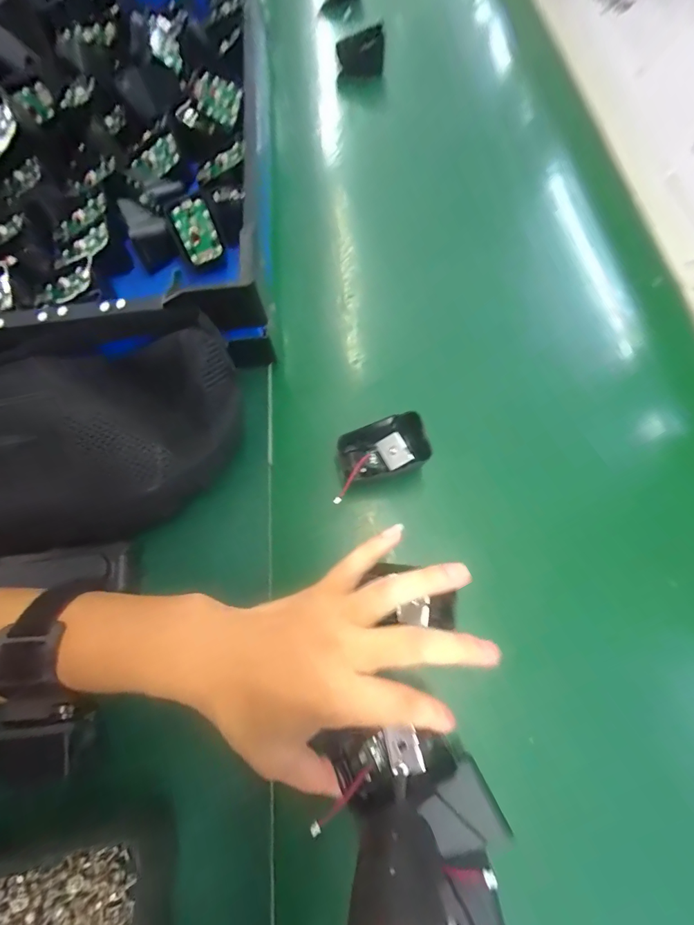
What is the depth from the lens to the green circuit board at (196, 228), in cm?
39.1
